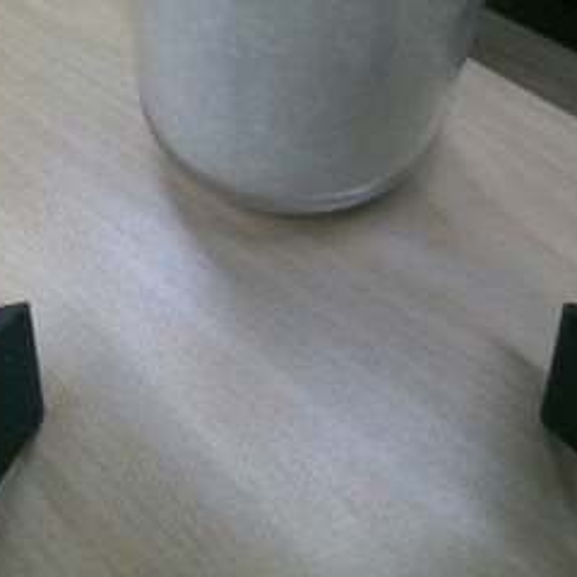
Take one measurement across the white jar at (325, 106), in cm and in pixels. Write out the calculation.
True span ~ 7.8 cm
Endpoints: (143, 106), (448, 106)
Apparent span = 448 - 143 = 305 px
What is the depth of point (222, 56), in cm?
10.7
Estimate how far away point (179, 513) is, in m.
0.114
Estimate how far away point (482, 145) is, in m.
0.165
